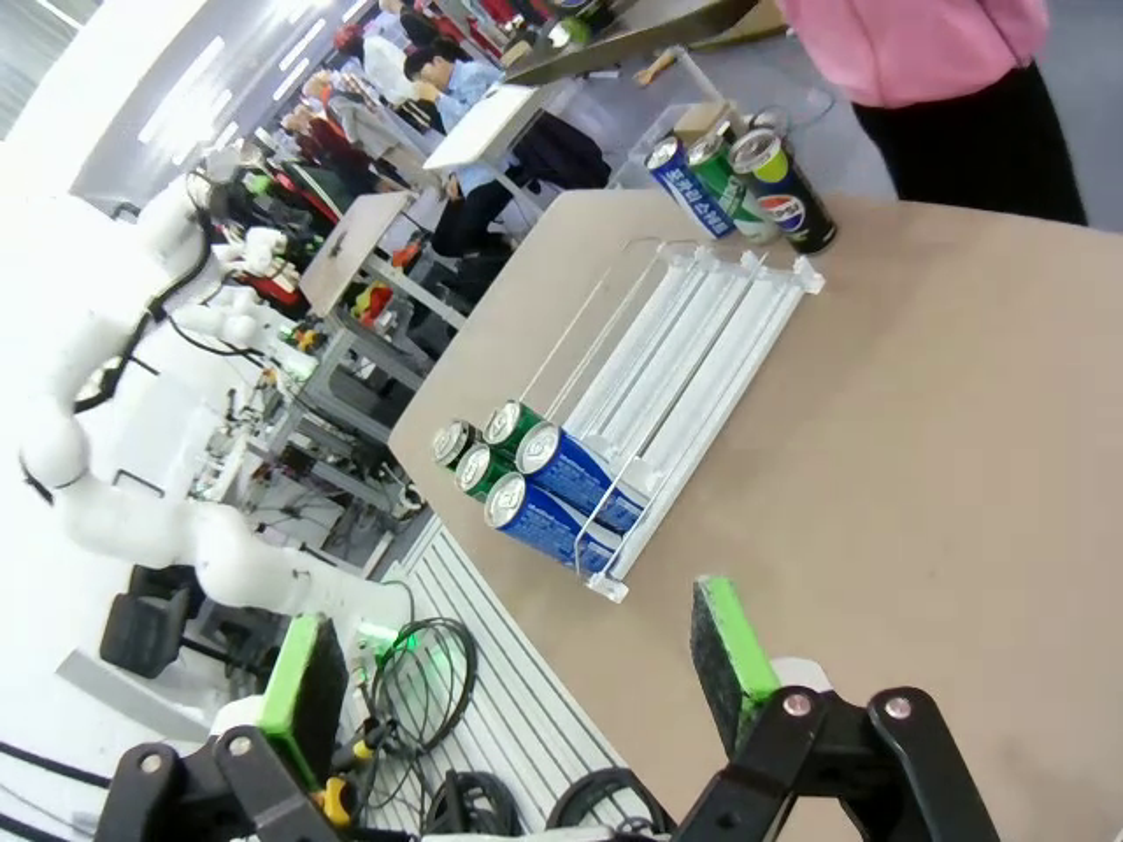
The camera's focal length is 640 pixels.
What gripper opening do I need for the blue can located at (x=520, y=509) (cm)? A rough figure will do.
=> The breadth of the blue can located at (x=520, y=509) is about 5 cm.
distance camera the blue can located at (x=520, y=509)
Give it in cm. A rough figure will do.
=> The z-distance from the camera to the blue can located at (x=520, y=509) is 53 cm.
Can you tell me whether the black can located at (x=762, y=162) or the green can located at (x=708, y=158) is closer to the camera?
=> Between the green can located at (x=708, y=158) and the black can located at (x=762, y=162), the nearer to the camera turns out to be the black can.
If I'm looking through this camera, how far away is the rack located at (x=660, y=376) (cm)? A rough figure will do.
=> From where the picture was taken, the rack located at (x=660, y=376) is about 70 cm away.
